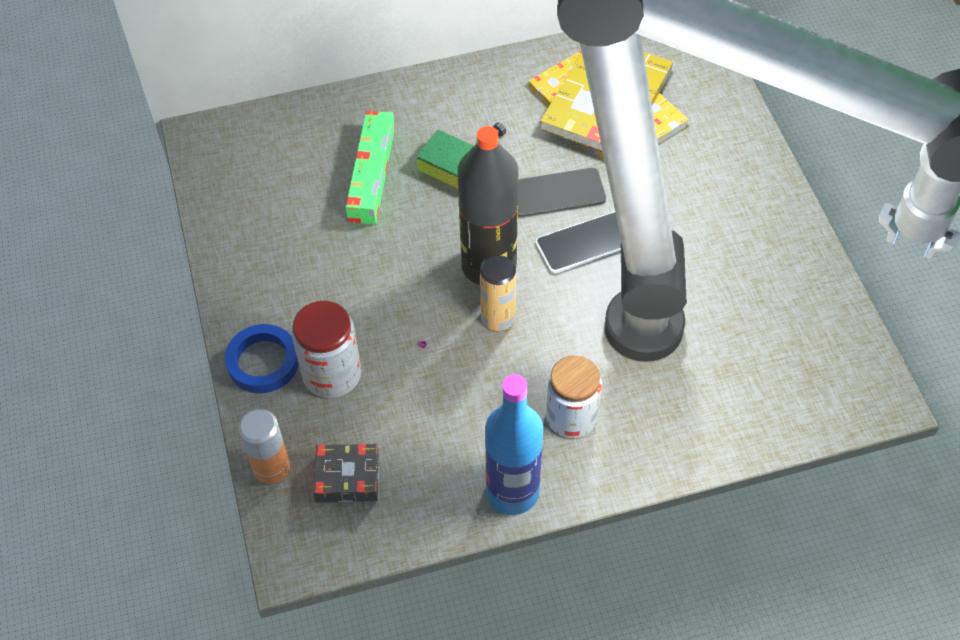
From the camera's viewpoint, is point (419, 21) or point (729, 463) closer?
point (729, 463)

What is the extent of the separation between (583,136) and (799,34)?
72.3 cm

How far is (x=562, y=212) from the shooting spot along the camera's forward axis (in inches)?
83.94

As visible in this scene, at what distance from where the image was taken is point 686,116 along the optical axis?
88.17 inches

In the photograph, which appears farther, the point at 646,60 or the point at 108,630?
the point at 108,630

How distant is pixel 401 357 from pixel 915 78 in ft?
2.793

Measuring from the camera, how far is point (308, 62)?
7.342 ft

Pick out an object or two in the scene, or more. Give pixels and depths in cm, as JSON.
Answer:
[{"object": "jar", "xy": [573, 396], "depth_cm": 181.0}]

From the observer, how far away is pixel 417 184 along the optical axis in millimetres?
2167

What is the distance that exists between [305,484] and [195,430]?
0.940 meters

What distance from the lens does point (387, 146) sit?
7.121ft

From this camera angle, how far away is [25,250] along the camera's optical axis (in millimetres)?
3007

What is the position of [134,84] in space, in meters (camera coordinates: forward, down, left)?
(3.280, -0.589, 0.864)

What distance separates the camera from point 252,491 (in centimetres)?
187.0

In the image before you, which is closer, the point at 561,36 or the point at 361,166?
the point at 361,166

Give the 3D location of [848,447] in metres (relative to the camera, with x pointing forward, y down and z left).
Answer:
(1.895, 0.184, -0.533)

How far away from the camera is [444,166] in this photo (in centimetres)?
214.0

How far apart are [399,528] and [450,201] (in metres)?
0.580
